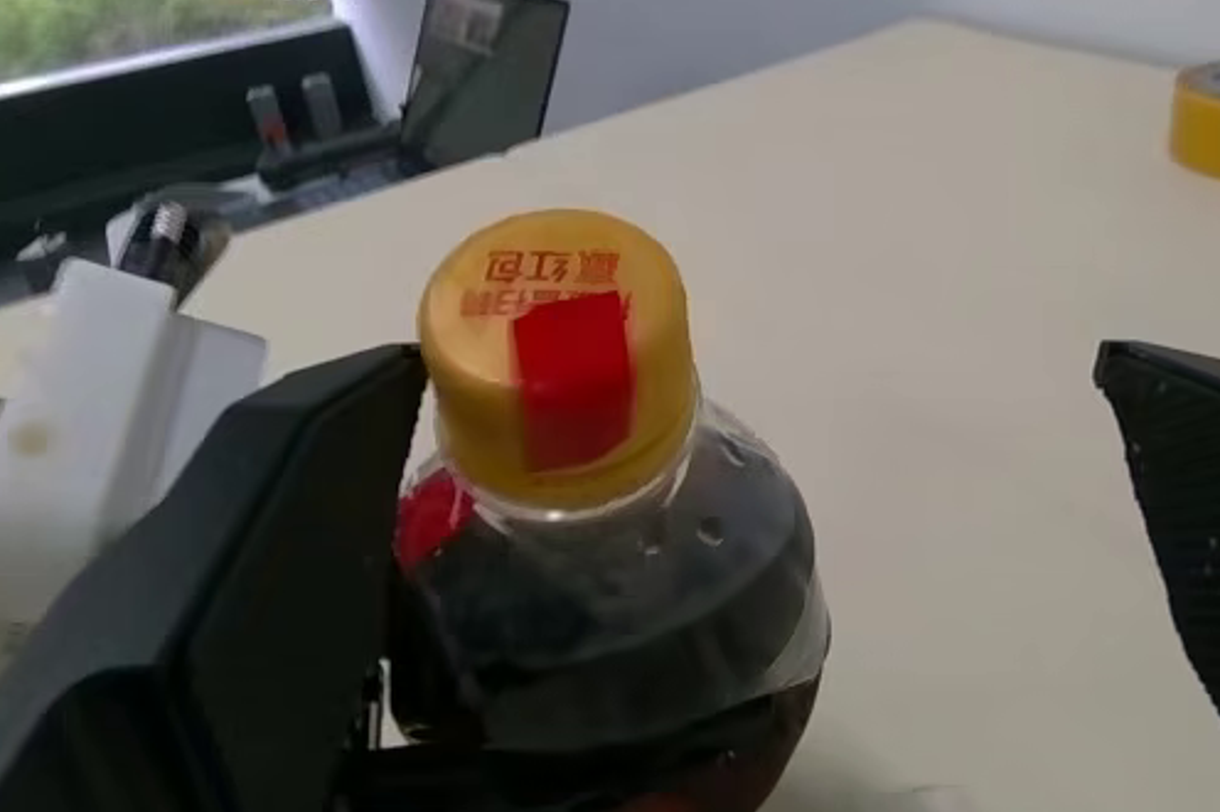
**Question:** open gripper how much for the yellow cap at <564, 397>? Tell me briefly.
**Answer:** Close to 2.6 cm.

**Question:** What's the distance to the yellow cap at <564, 397> from the camera position? Tell me briefly.
**Answer:** Roughly 9.2 cm from the viewpoint.

